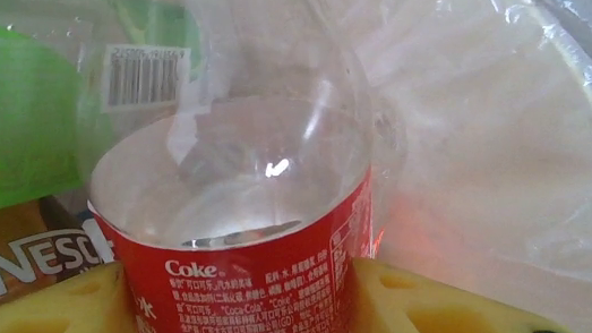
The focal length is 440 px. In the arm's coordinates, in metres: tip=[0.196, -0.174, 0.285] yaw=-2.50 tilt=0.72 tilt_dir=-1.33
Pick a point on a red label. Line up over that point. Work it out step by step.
Red label: pixel (250, 315)
Going straight down, the gripper lands at: (238, 284)
Gap right in the picture ≈ -0.004 m
Gap up in the picture ≈ -0.002 m
Picture right, in the arm's axes = (cos(yaw), sin(yaw)) = (cos(-2.50), sin(-2.50)) = (-0.801, -0.598)
Picture up, in the arm's axes = (-sin(yaw), cos(yaw)) = (0.598, -0.801)
Move = gap right * picture right + gap up * picture up = -0.004 * (-0.801, -0.598) + (-0.002) * (0.598, -0.801) = (0.002, 0.004) m
Target = tip + move = (0.196, -0.174) + (0.002, 0.004) = (0.198, -0.170) m
Distance to move = sqrt(0.002^2 + 0.004^2) = 0.004 m
Lined up before the move (within 0.02 m)? 0.004 < 0.02, so yes
